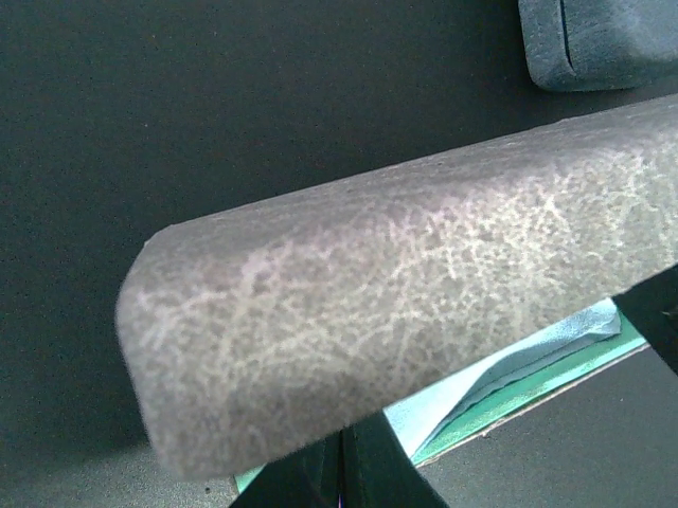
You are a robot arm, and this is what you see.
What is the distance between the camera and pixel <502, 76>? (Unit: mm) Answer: 140mm
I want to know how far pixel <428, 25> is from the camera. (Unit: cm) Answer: 13.1cm
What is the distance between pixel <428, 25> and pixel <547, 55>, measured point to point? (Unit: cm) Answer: 4.0cm
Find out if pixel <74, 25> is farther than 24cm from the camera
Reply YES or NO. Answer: NO
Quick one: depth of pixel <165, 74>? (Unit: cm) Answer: 10.7cm
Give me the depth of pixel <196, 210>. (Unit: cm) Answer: 11.0cm
